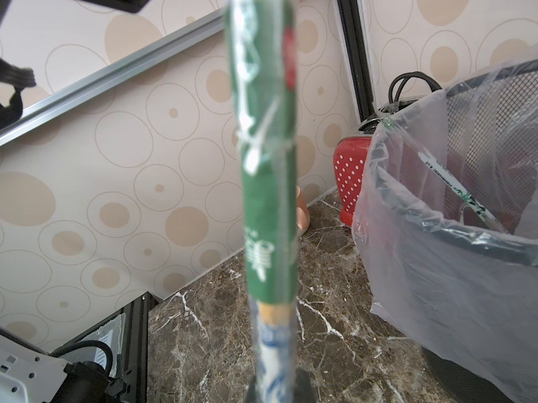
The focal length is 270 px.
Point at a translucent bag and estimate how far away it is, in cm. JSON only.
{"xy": [537, 304], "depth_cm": 13.3}
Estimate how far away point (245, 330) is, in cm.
49.7
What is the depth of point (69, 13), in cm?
44.1
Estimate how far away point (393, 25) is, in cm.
53.6
